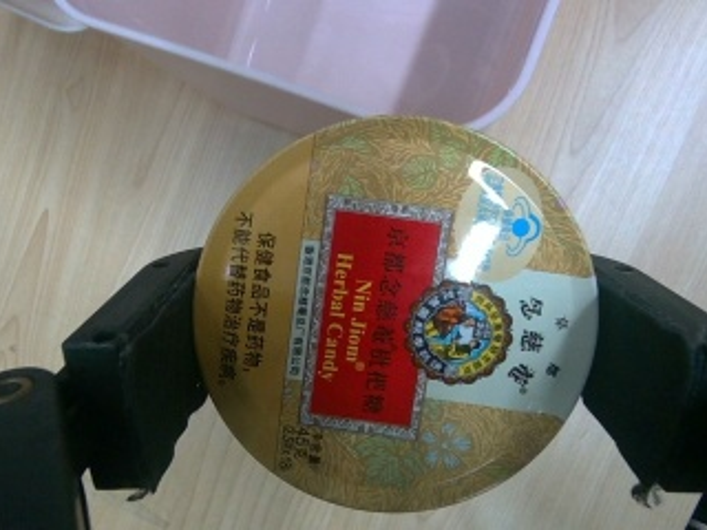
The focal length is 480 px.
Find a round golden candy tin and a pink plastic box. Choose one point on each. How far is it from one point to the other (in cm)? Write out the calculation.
Round golden candy tin: at (396, 301), depth ≈ 8.0 cm
Pink plastic box: at (310, 62), depth ≈ 26.0 cm
Offset in the image plane ≈ 11.9 cm
Depth offset = 26.0 − 8.0 = 18.0 cm
Straight-line distance = √(offset in the image plane² + depth offset²) = √(11.9² + 18.0²) = 21.6 cm
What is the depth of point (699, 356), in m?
0.064
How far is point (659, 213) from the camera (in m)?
0.240
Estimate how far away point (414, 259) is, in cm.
7.9
